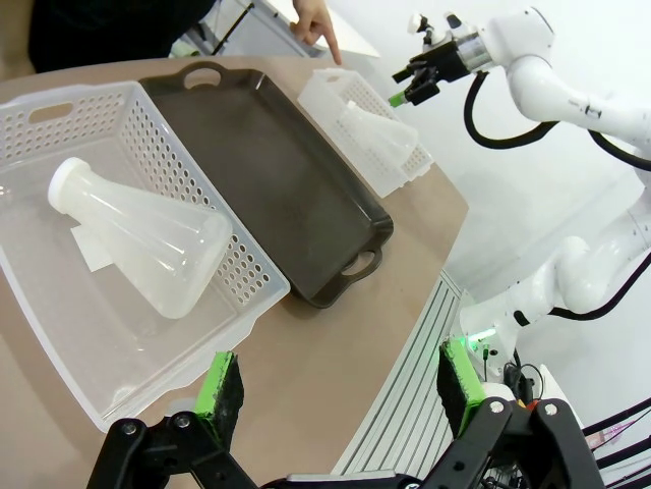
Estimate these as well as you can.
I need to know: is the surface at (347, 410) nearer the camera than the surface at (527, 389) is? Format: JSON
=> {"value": true}
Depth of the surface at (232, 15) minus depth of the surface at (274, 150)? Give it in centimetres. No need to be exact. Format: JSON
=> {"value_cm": 130}
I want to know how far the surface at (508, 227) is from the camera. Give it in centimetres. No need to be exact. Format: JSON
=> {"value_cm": 158}
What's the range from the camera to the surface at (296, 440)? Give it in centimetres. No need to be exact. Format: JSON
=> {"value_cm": 34}
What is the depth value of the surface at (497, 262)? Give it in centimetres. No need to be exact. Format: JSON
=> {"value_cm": 167}
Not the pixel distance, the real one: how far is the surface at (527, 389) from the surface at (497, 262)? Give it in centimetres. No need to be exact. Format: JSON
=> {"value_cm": 84}
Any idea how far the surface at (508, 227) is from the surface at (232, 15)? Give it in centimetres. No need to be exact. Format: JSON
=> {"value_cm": 194}
